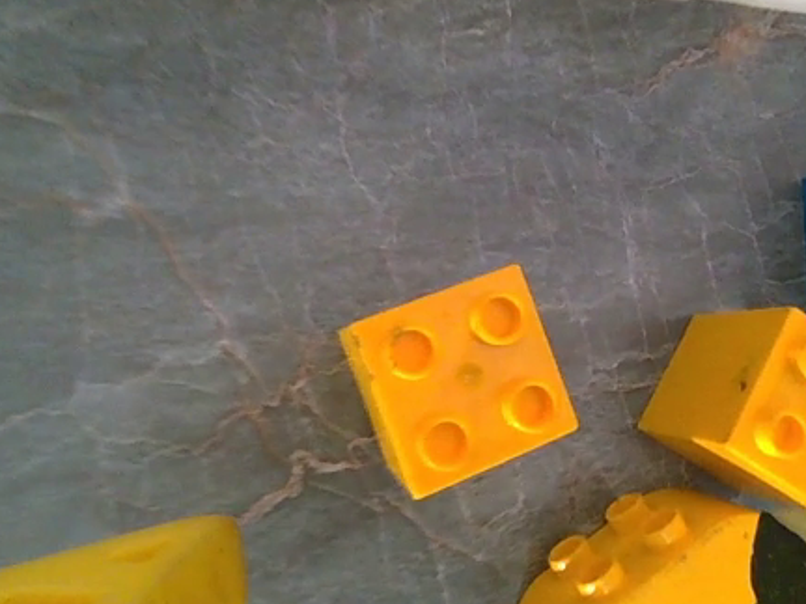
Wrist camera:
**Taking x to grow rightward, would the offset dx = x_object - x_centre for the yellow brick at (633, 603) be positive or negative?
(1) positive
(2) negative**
1

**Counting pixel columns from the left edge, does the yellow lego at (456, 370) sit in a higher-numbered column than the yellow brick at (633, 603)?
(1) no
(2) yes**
1

